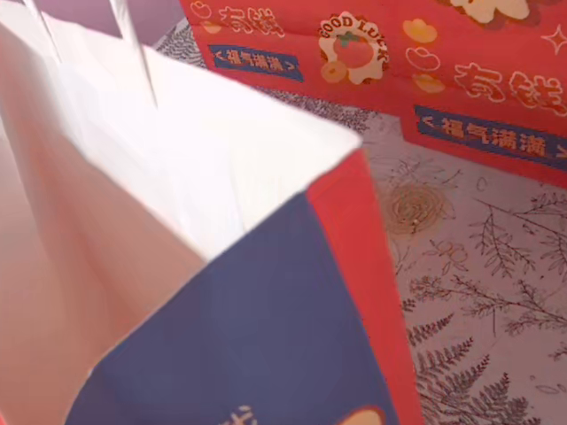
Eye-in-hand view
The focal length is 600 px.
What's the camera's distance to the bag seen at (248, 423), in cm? 10.4 centimeters
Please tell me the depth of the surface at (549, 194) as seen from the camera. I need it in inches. 17.4 inches
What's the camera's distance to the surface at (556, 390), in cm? 36.3 centimeters
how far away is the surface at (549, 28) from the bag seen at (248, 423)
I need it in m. 0.314 meters
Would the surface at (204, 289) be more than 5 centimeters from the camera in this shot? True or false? True
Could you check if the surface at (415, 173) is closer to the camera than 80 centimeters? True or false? True
